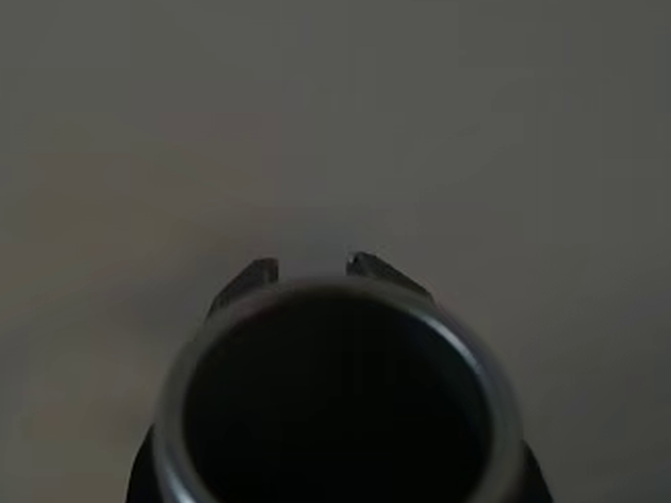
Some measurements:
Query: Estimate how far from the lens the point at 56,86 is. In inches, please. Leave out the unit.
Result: 6.5
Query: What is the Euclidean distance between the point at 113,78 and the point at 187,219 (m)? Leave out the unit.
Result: 0.042
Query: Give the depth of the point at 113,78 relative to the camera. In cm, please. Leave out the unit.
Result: 16.3
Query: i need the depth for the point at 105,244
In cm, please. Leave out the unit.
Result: 19.9
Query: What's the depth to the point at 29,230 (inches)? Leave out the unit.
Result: 7.7
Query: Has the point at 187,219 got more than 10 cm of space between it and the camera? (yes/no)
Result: Yes
